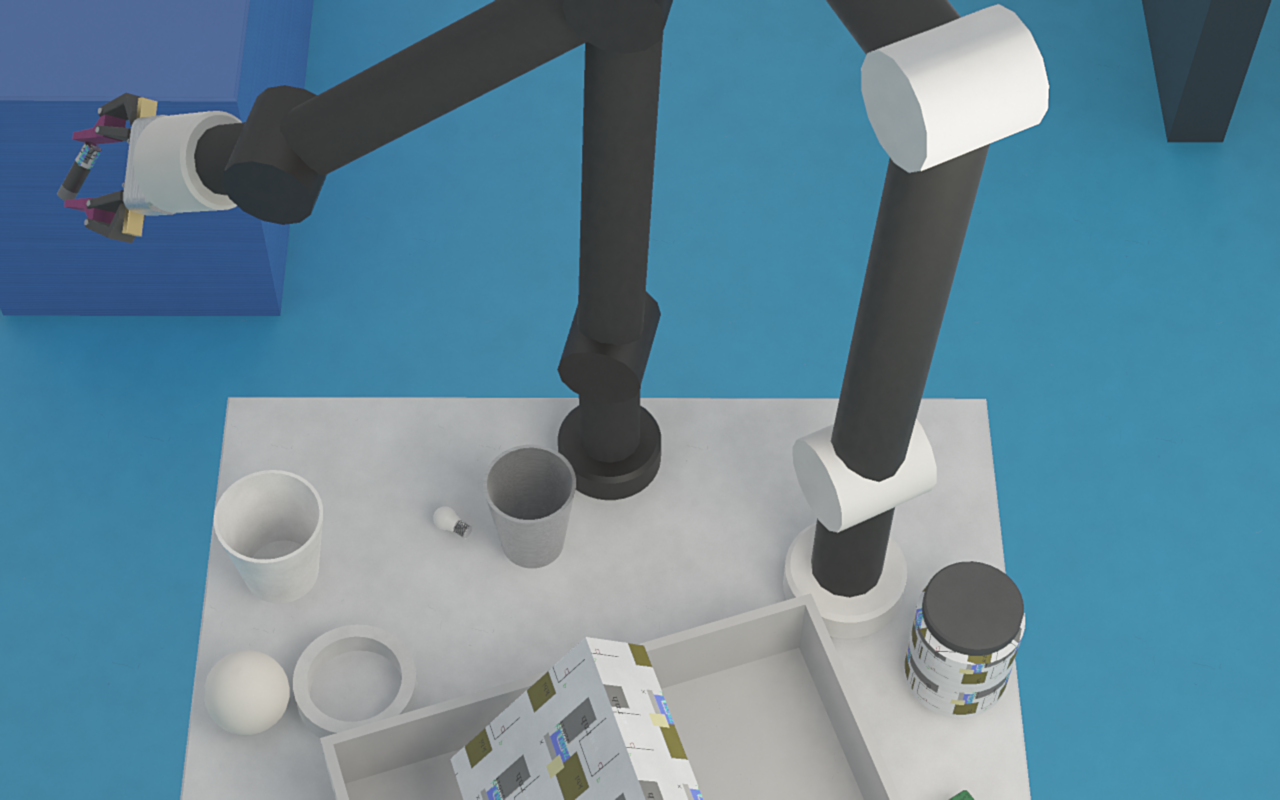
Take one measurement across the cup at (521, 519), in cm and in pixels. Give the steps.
Actual span ≈ 10.1 cm
Opposite edges: (513, 562), (537, 445)
Span in the image = sqrt((537 - 513)^2 + (562 - 445)^2) = 119 px
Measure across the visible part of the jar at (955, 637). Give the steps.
Actual span ≈ 8.1 cm
Opposite edges: (913, 624), (1015, 655)
Span in the image = sqrt((1015 - 913)^2 + (655 - 624)^2) = 107 px
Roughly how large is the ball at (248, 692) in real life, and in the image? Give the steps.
Actual span ≈ 6.5 cm
Opposite edges: (204, 692), (289, 692)
Span in the image = 289 - 204 = 85 px
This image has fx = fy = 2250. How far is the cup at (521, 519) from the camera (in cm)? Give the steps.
Depth = focal length * actual span / span in the image = 2250 * 10.1 / 119 = 191.0 cm
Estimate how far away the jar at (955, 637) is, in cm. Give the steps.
Depth = focal length * actual span / span in the image = 2250 * 8.1 / 107 = 170.3 cm
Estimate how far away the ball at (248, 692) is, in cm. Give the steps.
Depth = focal length * actual span / span in the image = 2250 * 6.5 / 85 = 172.1 cm
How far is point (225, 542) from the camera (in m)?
1.79
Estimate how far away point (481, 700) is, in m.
1.73
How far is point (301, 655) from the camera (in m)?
1.81
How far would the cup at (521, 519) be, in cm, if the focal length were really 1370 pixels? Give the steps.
Depth = focal length * actual span / span in the image = 1370 * 10.1 / 119 = 116.3 cm
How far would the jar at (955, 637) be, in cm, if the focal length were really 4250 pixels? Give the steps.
Depth = focal length * actual span / span in the image = 4250 * 8.1 / 107 = 321.7 cm
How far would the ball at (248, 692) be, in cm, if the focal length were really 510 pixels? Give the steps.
Depth = focal length * actual span / span in the image = 510 * 6.5 / 85 = 39.0 cm
